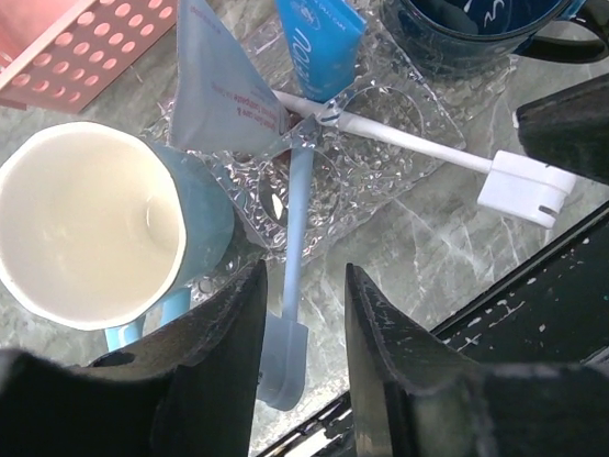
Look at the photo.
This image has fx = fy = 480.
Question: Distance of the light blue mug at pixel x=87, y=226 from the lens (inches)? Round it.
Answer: Looks like 9 inches.

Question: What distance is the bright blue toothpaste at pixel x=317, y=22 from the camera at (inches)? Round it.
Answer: The bright blue toothpaste at pixel x=317, y=22 sits about 6 inches away.

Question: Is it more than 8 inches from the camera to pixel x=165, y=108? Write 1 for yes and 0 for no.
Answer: 1

